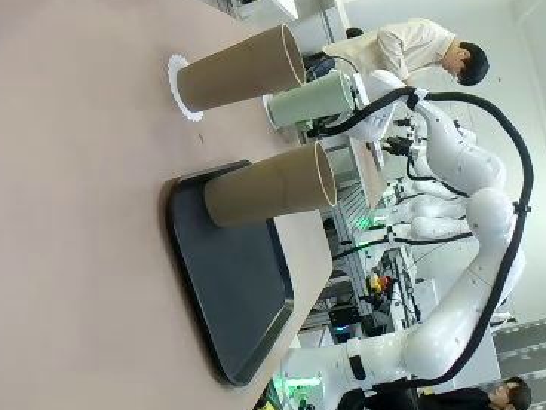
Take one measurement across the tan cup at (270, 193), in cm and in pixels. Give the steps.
Actual span ≈ 7.0 cm
Opposite edges: (260, 160), (277, 214)
Span in pixels = √((277 − 260)² + (214 − 160)²) = 57 px
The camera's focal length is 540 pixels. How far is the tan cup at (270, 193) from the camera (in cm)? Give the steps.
Depth = focal length × actual span ÷ span in pixels = 540 × 7.0 ÷ 57 = 66.3 cm
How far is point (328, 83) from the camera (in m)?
1.011
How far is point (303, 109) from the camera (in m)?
1.046
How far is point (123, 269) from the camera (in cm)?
47.7
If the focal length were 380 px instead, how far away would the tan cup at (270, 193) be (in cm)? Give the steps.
Depth = focal length × actual span ÷ span in pixels = 380 × 7.0 ÷ 57 = 46.7 cm
